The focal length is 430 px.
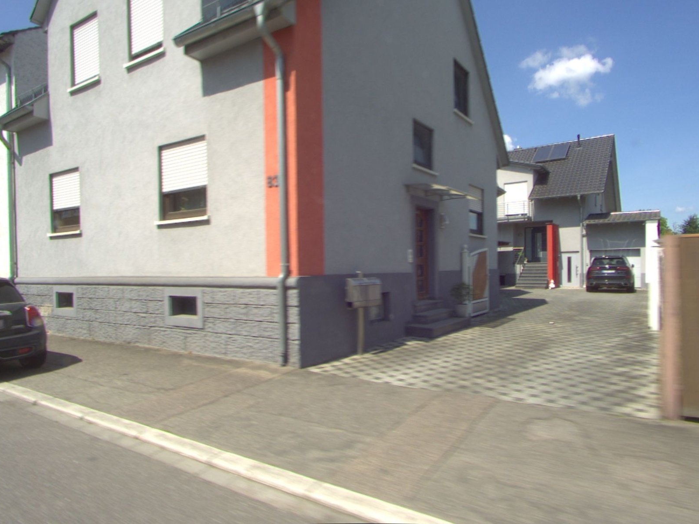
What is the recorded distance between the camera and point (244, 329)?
663cm

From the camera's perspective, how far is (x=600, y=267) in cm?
1957

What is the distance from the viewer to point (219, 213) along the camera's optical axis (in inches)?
274

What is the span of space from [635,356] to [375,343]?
407 centimetres

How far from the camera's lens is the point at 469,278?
11008 mm

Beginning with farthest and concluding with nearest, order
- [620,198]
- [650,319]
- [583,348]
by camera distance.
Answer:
[620,198], [650,319], [583,348]

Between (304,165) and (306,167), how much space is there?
53 mm

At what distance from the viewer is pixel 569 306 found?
13.4 metres

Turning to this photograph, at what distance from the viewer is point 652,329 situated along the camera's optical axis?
8.68 meters

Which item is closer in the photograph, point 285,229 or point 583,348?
point 285,229

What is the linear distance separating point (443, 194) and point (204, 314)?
229 inches

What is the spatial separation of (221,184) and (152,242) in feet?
6.67

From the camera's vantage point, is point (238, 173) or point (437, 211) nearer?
point (238, 173)

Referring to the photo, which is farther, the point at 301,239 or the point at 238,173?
the point at 238,173

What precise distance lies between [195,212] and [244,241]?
1.37 metres

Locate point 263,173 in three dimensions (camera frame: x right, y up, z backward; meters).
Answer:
(-1.27, 1.27, -6.45)

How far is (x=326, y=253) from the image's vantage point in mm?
6567

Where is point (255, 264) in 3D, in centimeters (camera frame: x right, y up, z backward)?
(-142, -4, -653)

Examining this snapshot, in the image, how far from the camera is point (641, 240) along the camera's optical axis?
22.9m

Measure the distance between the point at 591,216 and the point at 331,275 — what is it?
2419cm

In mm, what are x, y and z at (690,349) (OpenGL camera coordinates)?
(3052, -755, -3733)

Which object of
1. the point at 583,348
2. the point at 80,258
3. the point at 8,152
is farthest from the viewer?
the point at 8,152

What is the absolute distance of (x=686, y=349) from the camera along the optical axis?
3.72 metres
